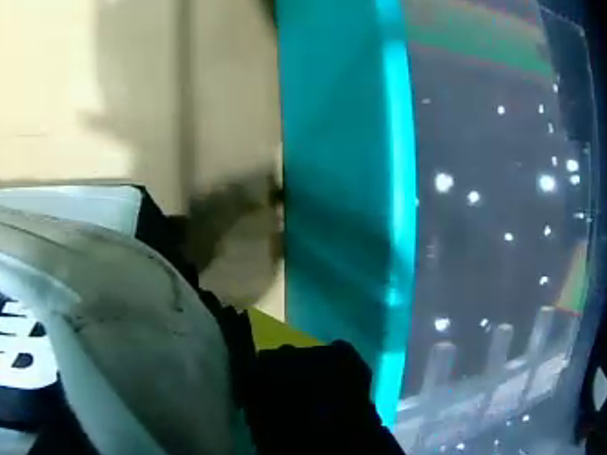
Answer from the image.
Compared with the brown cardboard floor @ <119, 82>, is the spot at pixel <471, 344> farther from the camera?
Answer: Yes
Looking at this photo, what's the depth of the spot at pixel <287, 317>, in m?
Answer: 0.251 meters
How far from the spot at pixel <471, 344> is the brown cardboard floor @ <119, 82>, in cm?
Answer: 34.3 centimeters
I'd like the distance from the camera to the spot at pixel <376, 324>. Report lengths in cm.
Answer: 12.6 centimeters
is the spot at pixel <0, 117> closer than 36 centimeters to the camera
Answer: Yes
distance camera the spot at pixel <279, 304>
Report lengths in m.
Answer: 0.251 meters
